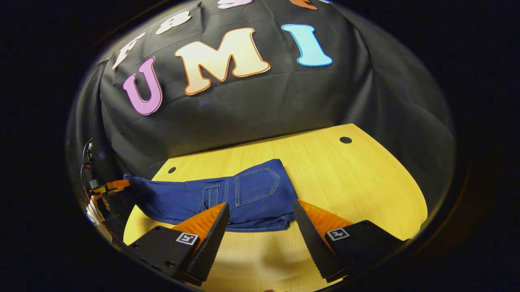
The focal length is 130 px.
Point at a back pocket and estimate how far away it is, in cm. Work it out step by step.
Position in the image: (257, 183)
Opposite edges: (235, 192), (280, 177)
Apparent size = √((280 - 235)² + (192 - 177)²) = 47 px
True size ≈ 13.1 cm
Distance = focal length × true size / apparent size = 130 × 13.1 / 47 = 36.2 cm
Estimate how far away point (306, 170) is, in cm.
40.3
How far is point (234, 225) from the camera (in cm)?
27.0
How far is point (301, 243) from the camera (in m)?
0.20
